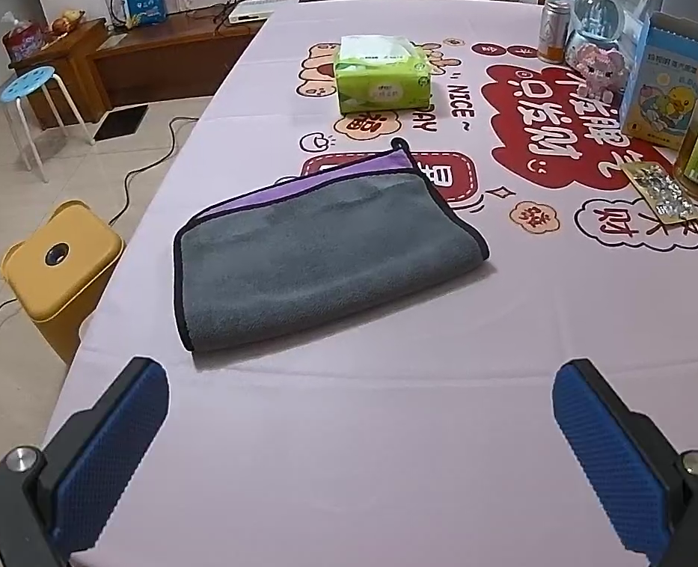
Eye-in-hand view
**Question:** distance the spot at pixel <130, 140> and the spot at pixel <337, 275>
Give it in cm. Digits only.
**Answer:** 201.8

**Question:** distance the spot at pixel <46, 62> and the spot at pixel <513, 281>
Give it in cm. Digits only.
**Answer:** 254.6

**Question:** distance the spot at pixel <248, 458> and the spot at pixel <161, 504>
Give it in cm. Digits only.
**Answer:** 8.6

